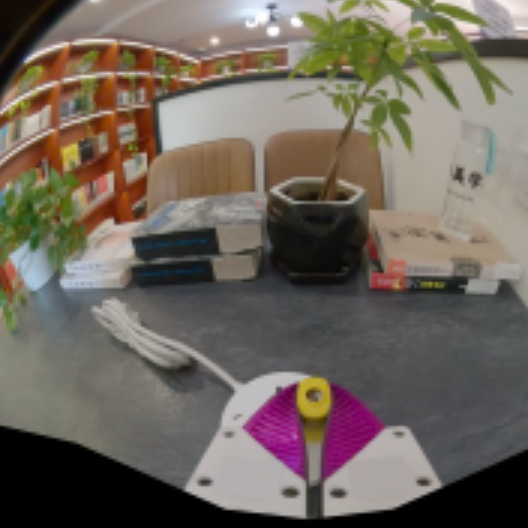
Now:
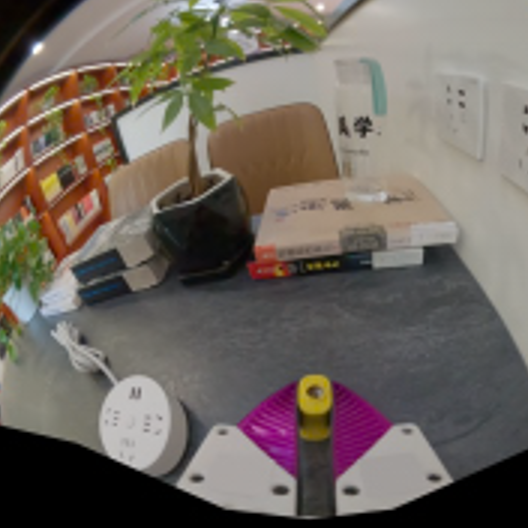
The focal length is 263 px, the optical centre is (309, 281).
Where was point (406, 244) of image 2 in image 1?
[490, 277]
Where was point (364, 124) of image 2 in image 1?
[476, 178]
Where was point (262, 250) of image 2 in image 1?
[393, 263]
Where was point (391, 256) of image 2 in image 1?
[479, 284]
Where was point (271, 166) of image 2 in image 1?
hidden
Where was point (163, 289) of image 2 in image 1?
[261, 284]
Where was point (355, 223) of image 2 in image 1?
[459, 254]
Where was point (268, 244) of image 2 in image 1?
[399, 259]
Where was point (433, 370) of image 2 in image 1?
[518, 366]
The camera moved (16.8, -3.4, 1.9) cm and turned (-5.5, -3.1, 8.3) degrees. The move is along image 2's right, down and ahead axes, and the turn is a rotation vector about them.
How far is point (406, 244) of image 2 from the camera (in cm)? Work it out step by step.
Match in image 1: (490, 277)
Lens distortion: too large to triangulate
Estimated depth ≈ 28.1 cm
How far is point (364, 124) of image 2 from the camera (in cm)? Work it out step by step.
Match in image 1: (476, 178)
Lens distortion: too large to triangulate
Estimated depth ≈ 25.1 cm
